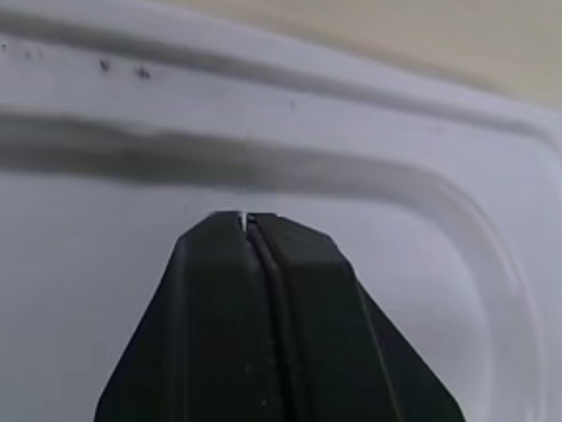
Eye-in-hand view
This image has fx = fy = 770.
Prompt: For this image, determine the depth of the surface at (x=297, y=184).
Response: Approximately 116 millimetres

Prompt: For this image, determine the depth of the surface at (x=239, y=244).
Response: Approximately 79 millimetres

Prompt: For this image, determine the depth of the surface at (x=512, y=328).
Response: Approximately 142 millimetres

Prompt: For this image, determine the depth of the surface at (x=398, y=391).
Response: Approximately 67 millimetres

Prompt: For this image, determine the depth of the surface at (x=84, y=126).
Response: Approximately 93 millimetres

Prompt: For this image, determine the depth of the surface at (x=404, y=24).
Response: Approximately 168 millimetres

